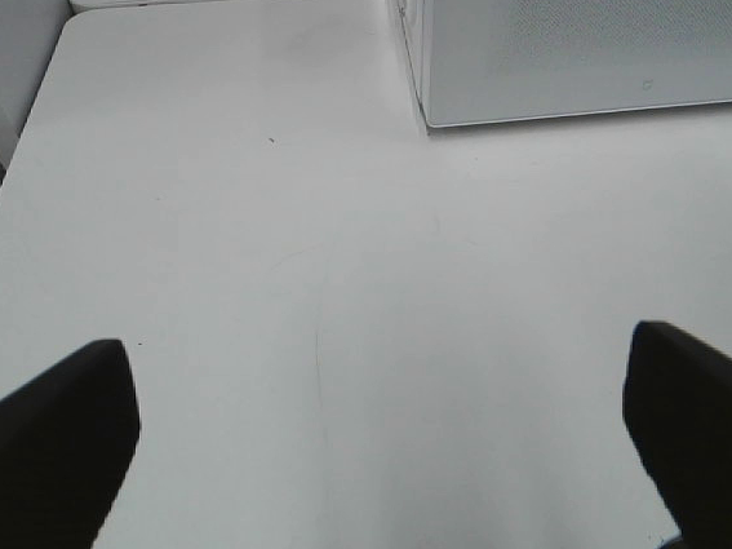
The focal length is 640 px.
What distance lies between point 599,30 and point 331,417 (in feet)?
1.084

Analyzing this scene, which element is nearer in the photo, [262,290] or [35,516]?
[35,516]

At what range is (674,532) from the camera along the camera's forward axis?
1.062 ft

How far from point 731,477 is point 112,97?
1.966 feet

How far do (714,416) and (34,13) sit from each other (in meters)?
0.688

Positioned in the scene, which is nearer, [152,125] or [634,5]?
[634,5]

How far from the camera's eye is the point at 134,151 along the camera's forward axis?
53.6 centimetres

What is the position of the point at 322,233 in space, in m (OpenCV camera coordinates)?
(-0.032, -0.030, 0.466)

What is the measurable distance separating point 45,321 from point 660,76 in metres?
0.482

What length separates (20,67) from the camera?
0.577 metres

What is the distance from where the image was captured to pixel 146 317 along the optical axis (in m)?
0.429

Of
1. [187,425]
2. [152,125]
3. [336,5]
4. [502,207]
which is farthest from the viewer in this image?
[336,5]

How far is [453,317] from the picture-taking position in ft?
1.356

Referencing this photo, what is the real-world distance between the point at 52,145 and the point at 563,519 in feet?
1.594

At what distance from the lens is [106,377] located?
0.110m

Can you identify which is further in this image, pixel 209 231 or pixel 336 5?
pixel 336 5

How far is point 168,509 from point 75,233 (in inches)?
9.16

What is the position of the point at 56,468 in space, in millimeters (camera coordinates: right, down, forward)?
(-45, 28, 95)

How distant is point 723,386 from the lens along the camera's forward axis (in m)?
0.094

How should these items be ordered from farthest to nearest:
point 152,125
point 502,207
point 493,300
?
point 152,125, point 502,207, point 493,300

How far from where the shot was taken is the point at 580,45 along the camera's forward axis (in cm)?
46.3

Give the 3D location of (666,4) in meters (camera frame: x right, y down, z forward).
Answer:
(0.212, -0.190, 0.442)

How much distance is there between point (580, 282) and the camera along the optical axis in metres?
0.424
